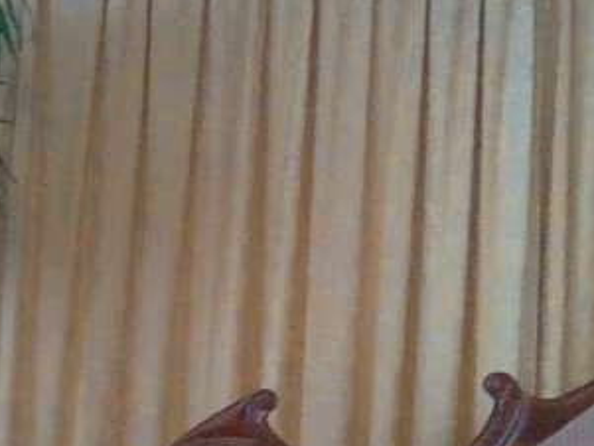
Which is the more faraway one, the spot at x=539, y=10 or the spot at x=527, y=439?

the spot at x=539, y=10

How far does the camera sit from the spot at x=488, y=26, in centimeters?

250 centimeters

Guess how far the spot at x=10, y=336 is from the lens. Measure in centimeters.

236 centimeters

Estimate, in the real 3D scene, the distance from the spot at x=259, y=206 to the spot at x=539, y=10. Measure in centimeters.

104 centimeters

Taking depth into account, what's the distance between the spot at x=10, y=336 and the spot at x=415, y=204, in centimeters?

132 centimeters

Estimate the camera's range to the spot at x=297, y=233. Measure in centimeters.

242 centimeters

